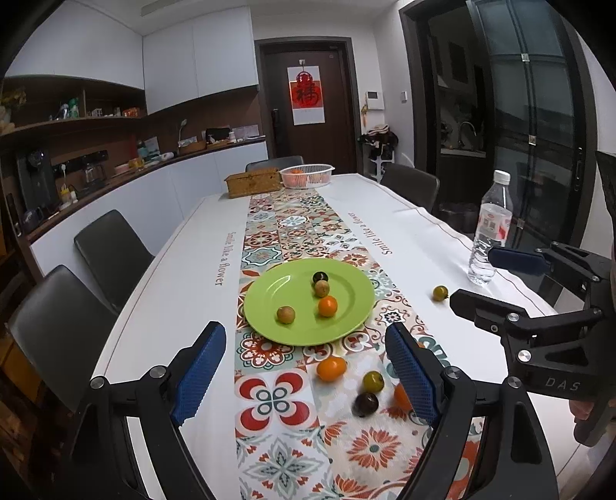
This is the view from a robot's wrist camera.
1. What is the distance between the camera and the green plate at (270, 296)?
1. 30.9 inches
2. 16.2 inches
2
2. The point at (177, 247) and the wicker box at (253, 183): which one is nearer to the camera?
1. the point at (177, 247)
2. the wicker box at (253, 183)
1
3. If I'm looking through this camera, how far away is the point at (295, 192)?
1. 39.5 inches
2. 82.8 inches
1
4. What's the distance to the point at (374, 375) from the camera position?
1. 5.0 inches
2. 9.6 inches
2
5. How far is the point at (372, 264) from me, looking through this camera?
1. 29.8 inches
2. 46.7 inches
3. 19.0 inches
3
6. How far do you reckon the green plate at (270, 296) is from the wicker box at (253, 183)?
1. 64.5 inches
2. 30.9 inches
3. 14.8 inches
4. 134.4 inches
2
